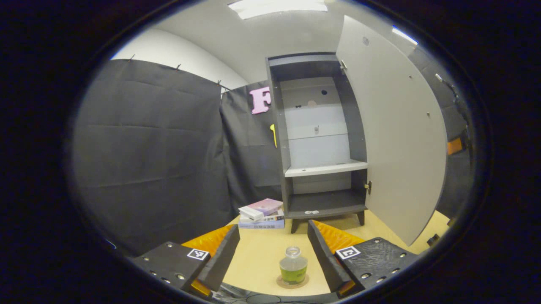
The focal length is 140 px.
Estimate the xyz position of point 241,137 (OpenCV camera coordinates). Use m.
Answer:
(-0.092, -0.058, 0.425)

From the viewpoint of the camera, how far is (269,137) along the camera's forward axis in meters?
0.413

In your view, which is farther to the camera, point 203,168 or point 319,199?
point 203,168

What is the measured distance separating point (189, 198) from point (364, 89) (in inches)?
17.46

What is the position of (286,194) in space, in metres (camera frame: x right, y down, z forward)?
(0.024, 0.067, 0.187)

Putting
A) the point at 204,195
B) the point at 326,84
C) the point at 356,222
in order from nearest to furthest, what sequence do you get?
1. the point at 356,222
2. the point at 326,84
3. the point at 204,195

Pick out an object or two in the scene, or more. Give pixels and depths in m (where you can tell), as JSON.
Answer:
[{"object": "round coaster", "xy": [288, 286]}, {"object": "dark cabinet", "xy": [321, 139], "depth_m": 0.258}, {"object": "clear bottle", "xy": [293, 266]}]

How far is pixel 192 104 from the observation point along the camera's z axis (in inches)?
13.68

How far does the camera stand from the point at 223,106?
461 millimetres

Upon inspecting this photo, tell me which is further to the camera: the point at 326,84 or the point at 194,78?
the point at 194,78

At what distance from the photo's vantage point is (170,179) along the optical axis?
26.3cm

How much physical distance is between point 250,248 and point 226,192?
27.0 cm

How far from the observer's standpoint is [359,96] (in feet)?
0.457

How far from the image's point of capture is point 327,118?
0.253 metres

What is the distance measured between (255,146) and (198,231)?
1.135ft

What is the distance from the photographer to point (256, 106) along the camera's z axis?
44.2cm

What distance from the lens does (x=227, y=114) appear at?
1.474ft

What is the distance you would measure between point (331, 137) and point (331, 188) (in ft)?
0.405
